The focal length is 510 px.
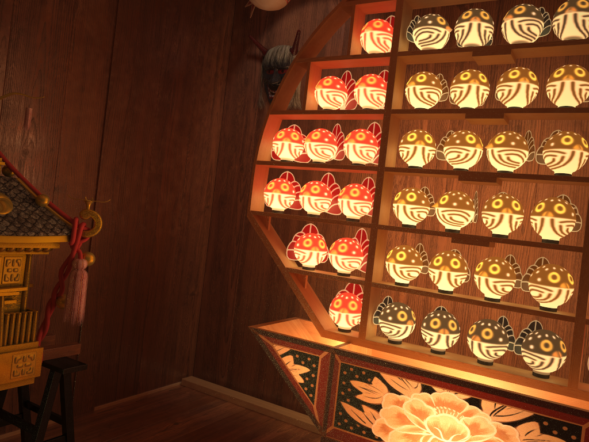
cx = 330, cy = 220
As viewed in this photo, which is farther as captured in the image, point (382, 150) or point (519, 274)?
point (382, 150)

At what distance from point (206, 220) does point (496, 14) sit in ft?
6.44

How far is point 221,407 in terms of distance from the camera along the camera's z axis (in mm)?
2783

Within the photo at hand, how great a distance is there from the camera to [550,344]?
162 centimetres

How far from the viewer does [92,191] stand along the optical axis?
2.43m

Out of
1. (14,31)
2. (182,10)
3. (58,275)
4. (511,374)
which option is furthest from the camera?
(182,10)

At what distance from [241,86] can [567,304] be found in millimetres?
2160

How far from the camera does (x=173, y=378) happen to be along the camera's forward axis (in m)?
3.02

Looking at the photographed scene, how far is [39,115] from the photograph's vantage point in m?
2.18

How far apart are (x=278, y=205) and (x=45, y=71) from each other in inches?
45.5

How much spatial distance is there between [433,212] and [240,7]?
200 centimetres

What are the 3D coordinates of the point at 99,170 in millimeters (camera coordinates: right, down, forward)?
(-1110, -245, 2444)

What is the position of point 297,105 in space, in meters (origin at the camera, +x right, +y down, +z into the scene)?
(-0.18, -0.66, 2.88)

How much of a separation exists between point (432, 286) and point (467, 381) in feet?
2.82

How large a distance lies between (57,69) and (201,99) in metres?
0.88

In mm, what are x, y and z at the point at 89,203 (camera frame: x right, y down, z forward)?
(-846, -62, 1788)

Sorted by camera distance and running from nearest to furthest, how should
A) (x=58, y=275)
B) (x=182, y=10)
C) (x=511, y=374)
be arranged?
(x=511, y=374), (x=58, y=275), (x=182, y=10)

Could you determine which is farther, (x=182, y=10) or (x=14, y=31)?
(x=182, y=10)

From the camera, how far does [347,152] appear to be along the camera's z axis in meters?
2.01

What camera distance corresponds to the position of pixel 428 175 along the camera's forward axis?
1.91 metres

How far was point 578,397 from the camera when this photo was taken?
1573 millimetres

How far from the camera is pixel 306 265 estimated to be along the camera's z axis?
6.93ft

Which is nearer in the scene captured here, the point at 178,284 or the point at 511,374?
the point at 511,374
